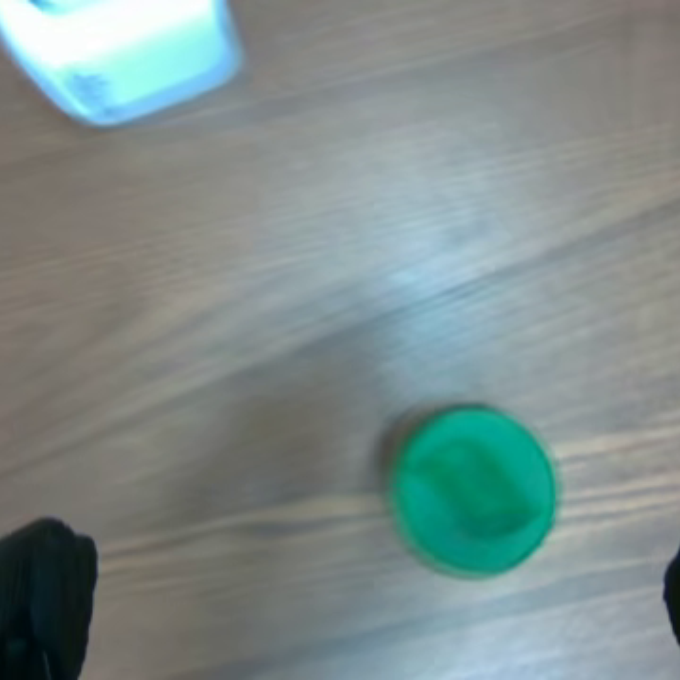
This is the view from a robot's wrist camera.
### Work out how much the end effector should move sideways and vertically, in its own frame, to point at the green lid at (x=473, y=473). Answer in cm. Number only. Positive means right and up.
[3.8, -7.9]

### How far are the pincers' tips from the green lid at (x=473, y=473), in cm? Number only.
15.0

